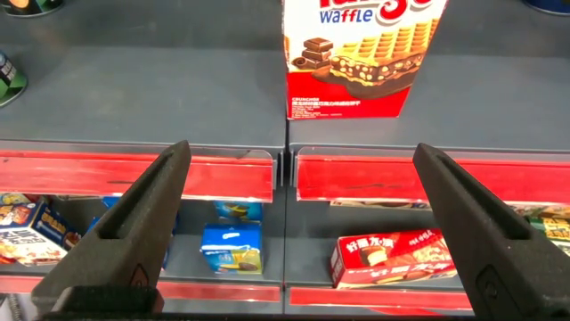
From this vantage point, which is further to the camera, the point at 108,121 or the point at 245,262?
the point at 245,262

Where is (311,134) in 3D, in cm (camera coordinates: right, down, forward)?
(2.3, -2.1, 23.7)

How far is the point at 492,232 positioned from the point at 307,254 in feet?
1.77

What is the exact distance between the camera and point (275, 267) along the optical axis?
57.7 centimetres

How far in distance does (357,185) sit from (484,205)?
0.476 feet

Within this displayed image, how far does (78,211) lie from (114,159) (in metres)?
0.51

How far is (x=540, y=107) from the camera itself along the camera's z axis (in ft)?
0.83

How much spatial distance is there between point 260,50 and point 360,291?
46.7 cm

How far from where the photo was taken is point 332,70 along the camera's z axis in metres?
0.21

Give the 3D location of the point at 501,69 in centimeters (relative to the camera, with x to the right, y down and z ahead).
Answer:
(21.8, -9.0, 28.7)

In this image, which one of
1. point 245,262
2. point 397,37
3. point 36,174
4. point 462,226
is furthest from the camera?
point 245,262

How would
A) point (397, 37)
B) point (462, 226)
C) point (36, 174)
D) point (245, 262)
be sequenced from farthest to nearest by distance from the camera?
point (245, 262) → point (36, 174) → point (397, 37) → point (462, 226)

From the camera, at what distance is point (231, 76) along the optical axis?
0.940 ft

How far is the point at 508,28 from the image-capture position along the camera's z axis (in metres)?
0.33

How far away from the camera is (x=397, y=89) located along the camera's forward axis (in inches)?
8.81

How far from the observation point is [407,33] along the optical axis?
0.19 meters

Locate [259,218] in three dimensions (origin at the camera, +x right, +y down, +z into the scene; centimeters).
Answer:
(-4.8, 12.0, 59.6)

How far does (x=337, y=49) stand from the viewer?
0.20m

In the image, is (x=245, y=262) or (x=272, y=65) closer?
(x=272, y=65)

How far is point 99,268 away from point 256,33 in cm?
31.5

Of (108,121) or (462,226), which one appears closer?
(462,226)

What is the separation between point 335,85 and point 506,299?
0.17 metres

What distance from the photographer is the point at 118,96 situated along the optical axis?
0.27m
